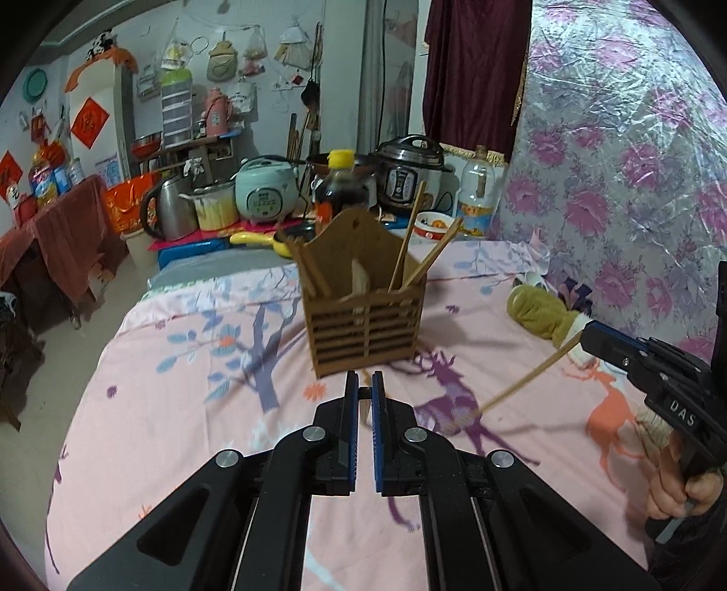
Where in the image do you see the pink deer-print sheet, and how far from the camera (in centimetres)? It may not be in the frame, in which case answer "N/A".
(182, 409), 28.9 cm

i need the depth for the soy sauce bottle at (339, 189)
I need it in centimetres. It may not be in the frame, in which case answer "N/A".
around 33.4 cm

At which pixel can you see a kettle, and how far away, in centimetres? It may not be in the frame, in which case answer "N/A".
(168, 207), 73.0 cm

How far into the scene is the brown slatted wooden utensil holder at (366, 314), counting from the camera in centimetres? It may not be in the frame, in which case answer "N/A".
around 32.7 cm

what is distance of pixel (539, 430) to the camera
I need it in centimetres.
around 27.7 cm

